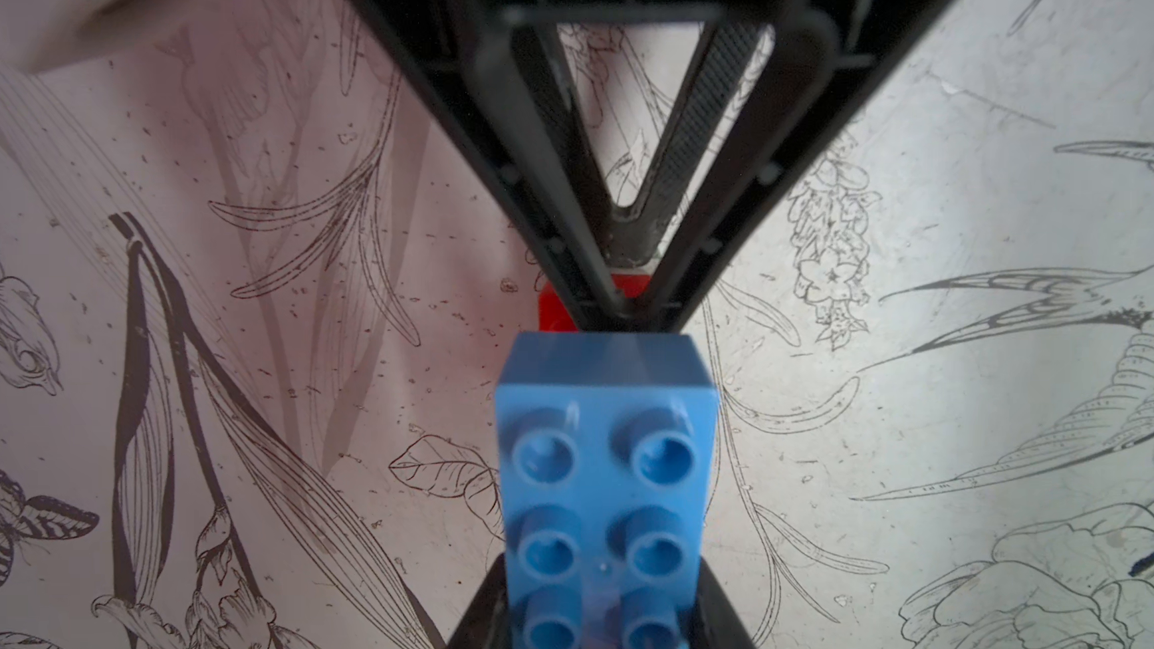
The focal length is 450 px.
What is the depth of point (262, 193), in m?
0.15
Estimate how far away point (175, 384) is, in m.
0.18
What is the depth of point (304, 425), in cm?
18.4
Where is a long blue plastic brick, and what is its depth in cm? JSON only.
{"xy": [603, 402], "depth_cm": 6.1}
